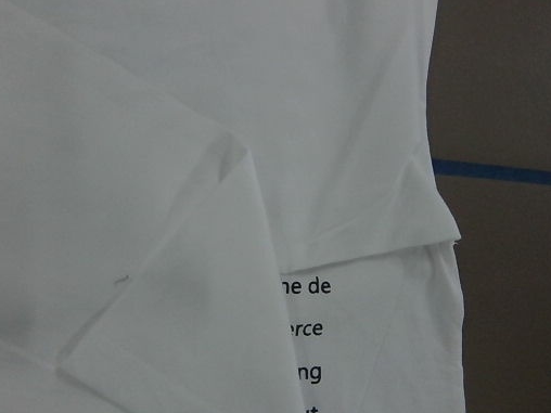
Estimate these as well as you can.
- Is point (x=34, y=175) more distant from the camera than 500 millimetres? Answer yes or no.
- No
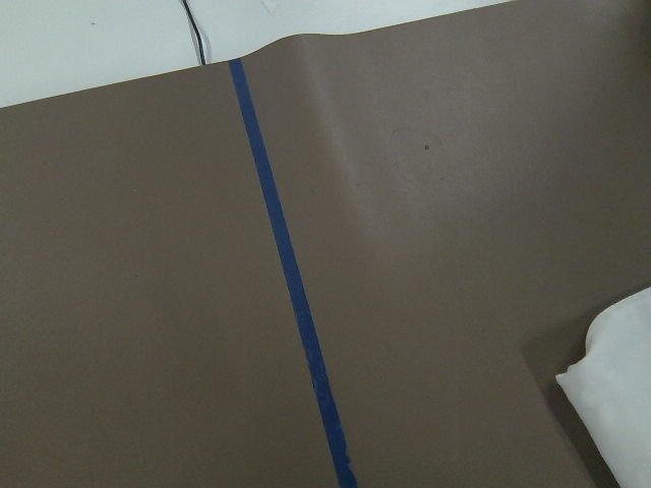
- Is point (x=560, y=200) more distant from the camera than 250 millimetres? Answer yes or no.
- Yes
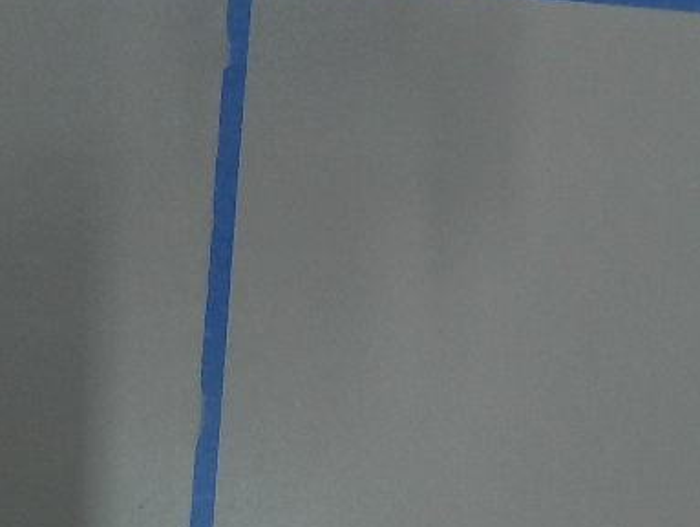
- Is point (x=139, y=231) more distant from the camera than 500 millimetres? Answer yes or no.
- No
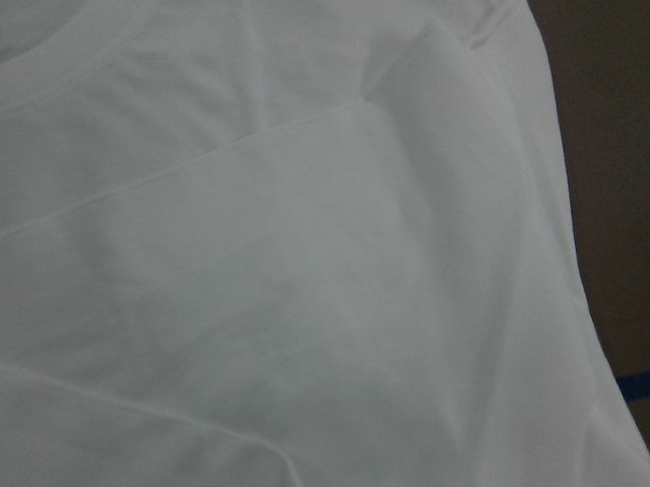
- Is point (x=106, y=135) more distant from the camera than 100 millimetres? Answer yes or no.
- Yes
